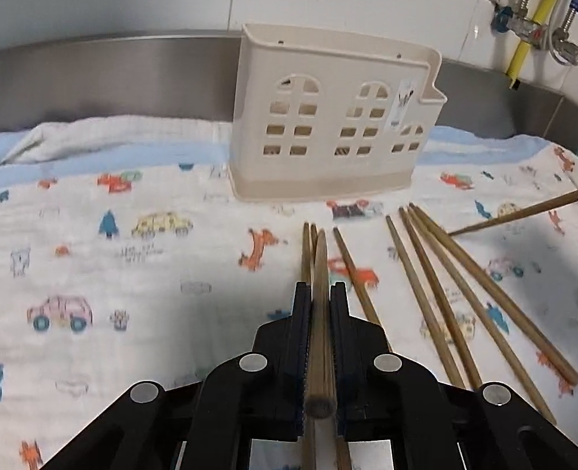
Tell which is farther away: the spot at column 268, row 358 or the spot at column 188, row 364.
the spot at column 188, row 364
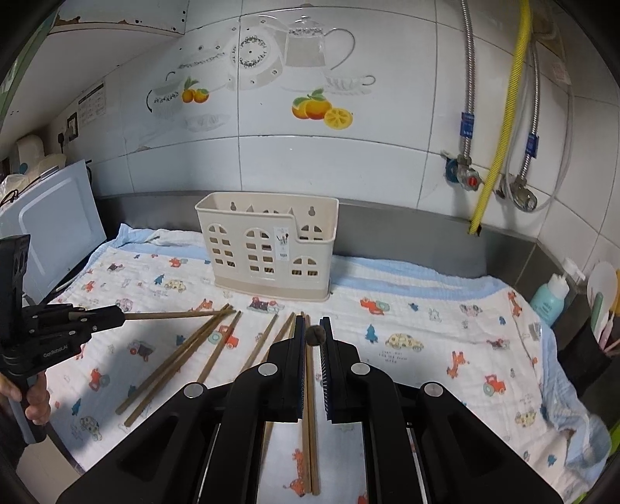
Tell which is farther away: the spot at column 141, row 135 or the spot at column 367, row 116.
the spot at column 141, row 135
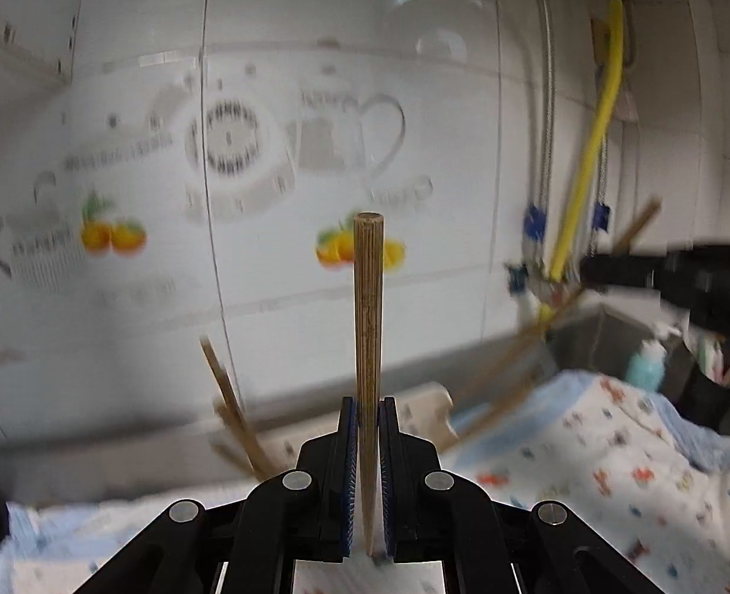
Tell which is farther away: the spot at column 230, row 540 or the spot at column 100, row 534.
the spot at column 100, row 534
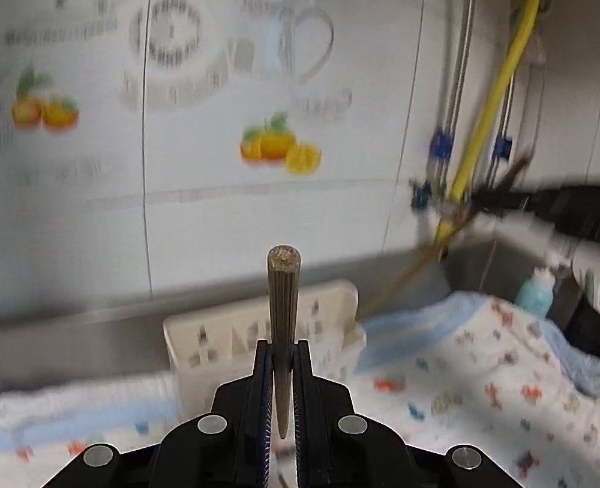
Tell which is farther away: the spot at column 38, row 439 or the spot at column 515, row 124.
the spot at column 515, row 124
